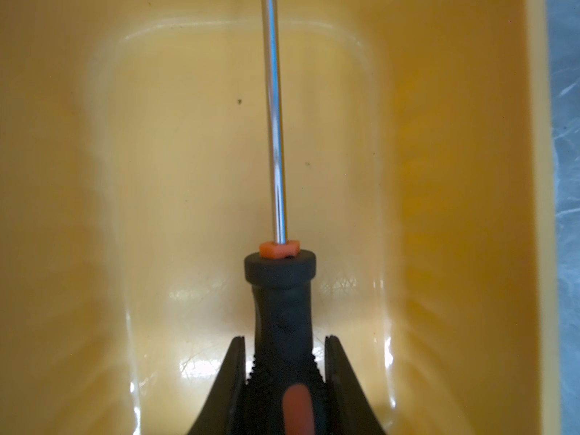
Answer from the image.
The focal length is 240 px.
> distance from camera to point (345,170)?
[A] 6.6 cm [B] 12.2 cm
B
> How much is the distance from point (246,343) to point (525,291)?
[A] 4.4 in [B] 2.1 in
A
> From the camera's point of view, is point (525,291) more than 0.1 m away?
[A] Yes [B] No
B
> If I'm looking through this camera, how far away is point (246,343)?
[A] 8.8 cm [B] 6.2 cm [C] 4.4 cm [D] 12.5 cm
D
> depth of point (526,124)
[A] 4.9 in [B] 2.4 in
B
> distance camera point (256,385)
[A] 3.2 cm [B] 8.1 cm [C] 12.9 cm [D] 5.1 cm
B
